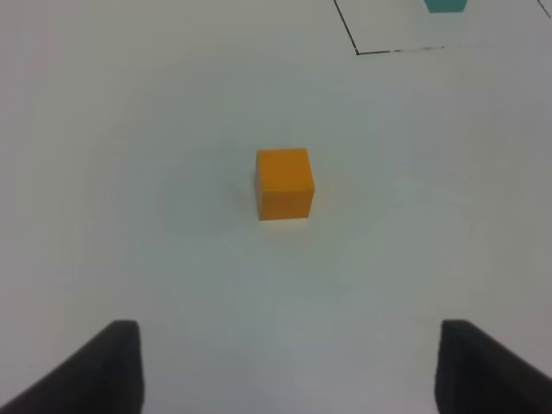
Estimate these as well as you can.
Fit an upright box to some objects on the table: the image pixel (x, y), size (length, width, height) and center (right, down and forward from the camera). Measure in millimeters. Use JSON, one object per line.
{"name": "orange cube", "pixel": [285, 185], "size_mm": [41, 40, 42], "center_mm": [4, -15, 408]}

